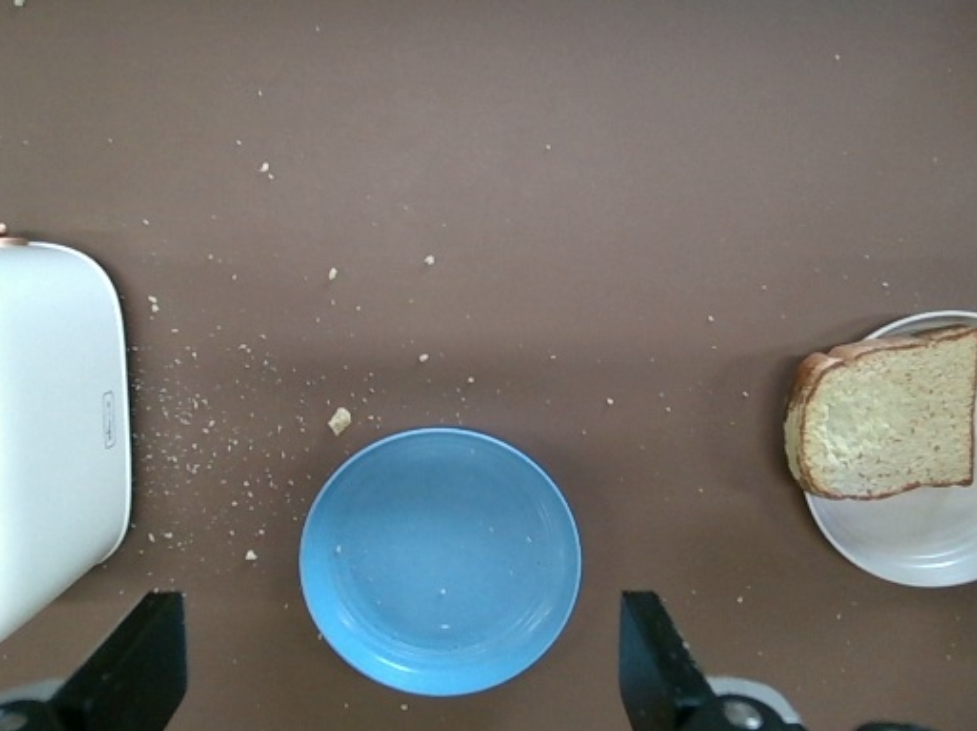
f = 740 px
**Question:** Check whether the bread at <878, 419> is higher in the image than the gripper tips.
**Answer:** yes

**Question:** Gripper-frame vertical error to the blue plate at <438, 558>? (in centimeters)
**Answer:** down: 13.7 centimeters

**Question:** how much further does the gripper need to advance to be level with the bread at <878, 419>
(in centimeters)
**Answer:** around 32.7 centimeters

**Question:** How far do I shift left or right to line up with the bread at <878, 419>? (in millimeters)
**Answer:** right: 296 millimeters

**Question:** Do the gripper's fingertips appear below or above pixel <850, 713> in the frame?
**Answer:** above

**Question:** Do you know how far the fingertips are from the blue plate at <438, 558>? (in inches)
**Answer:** around 15.2 inches

